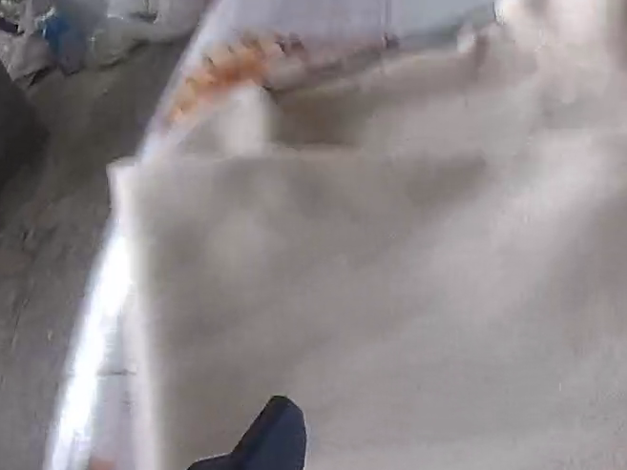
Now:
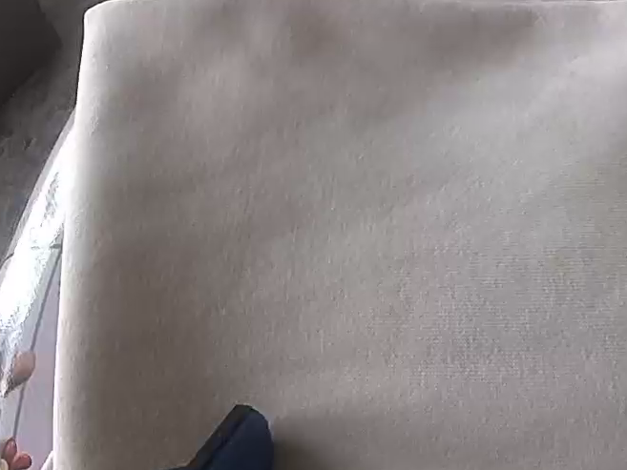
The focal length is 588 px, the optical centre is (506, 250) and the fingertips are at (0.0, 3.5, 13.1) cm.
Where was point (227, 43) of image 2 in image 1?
[242, 202]
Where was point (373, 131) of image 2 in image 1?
[368, 268]
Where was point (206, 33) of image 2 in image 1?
[224, 194]
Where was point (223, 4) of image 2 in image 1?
[235, 168]
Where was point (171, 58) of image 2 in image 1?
[197, 217]
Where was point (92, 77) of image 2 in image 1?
[132, 234]
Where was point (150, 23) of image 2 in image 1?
[175, 187]
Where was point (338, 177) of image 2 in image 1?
[344, 308]
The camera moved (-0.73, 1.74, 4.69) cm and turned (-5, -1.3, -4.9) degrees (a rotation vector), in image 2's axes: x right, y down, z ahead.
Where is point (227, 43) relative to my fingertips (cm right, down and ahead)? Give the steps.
In image 1: (242, 202)
Lens distortion: too large to triangulate
Depth ≈ 14.4 cm
Right of the camera ≈ -7.8 cm
Down from the camera ≈ -5.8 cm
Offset = (right, down, depth) − fingertips = (-7.8, -5.8, 14.4) − (0.0, 3.5, 13.1) = (-7.8, -9.3, 1.3) cm
Would the fingertips close on that exact spot? no
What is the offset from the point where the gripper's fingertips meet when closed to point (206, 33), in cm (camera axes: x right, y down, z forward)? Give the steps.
In image 1: (224, 194)
Lens distortion: too large to triangulate
Depth ≈ 14.5 cm
Right of the camera ≈ -8.7 cm
Down from the camera ≈ -6.2 cm
Offset = (right, down, depth) − fingertips = (-8.7, -6.2, 14.5) − (0.0, 3.5, 13.1) = (-8.7, -9.7, 1.4) cm
Would the fingertips close on that exact spot? no
